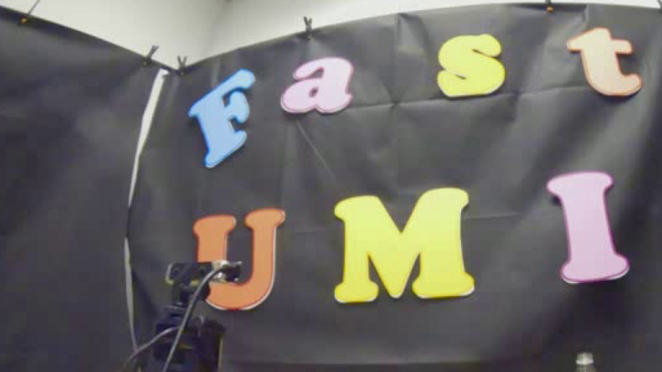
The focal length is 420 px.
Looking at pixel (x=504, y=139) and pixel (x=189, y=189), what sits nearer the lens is pixel (x=504, y=139).
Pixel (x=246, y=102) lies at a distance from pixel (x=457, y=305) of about 107.0 centimeters.
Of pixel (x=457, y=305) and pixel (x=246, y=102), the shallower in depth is pixel (x=457, y=305).
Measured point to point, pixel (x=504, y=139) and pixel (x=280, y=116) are 71.7 centimeters apart.
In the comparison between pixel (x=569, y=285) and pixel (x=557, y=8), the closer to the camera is pixel (x=569, y=285).
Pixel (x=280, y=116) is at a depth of 135.7 centimeters.
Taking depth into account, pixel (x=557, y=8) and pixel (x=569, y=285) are 107.8 centimeters apart.
